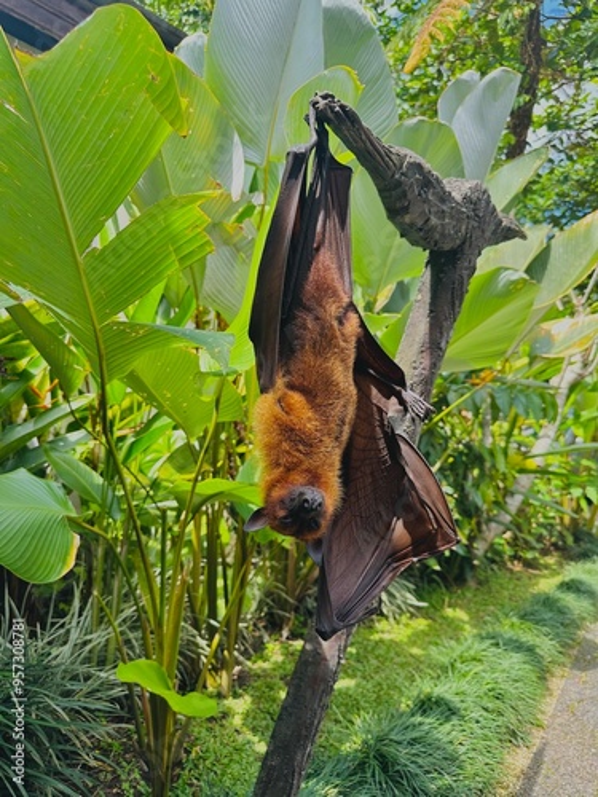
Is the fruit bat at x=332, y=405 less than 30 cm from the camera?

no

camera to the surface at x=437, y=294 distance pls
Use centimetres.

about 99.8 cm

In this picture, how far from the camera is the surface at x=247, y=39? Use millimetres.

about 1085 mm

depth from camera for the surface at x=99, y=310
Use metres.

about 0.817 m

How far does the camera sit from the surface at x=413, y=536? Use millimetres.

about 819 mm

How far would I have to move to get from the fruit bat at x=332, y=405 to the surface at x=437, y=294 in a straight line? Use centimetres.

about 30.5 cm

